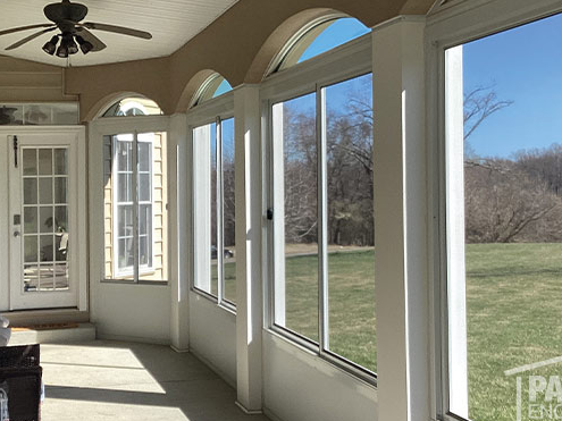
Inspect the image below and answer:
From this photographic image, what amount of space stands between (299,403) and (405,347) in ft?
5.32

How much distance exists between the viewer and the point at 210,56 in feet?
20.7

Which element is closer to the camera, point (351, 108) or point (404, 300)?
point (404, 300)

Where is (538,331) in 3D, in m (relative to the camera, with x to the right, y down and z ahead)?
(0.90, 0.42, 2.78)

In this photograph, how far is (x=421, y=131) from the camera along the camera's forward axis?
11.1 feet

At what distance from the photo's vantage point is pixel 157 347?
25.6ft

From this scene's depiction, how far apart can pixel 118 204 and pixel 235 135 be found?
3046mm

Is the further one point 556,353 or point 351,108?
point 351,108

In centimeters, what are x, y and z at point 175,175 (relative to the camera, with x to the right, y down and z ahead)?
(-103, -34, 762)

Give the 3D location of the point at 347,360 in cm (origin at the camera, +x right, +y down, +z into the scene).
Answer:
(36, 80, 423)

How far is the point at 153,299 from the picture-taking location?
804 cm

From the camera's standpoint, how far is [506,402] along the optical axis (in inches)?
116

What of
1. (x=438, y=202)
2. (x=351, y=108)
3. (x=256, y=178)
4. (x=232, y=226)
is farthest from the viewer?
(x=232, y=226)

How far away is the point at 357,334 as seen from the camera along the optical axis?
13.8 ft

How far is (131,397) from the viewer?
5.82m

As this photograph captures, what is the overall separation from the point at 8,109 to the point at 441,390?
635 cm

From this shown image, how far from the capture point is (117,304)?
27.0 ft

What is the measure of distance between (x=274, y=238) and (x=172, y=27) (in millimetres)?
2241

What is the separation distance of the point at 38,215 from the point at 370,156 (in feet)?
17.2

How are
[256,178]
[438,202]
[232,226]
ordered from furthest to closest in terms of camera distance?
[232,226]
[256,178]
[438,202]

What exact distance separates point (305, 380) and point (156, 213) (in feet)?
12.6

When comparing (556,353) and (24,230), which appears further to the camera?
(24,230)

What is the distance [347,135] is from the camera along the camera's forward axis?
14.3 ft
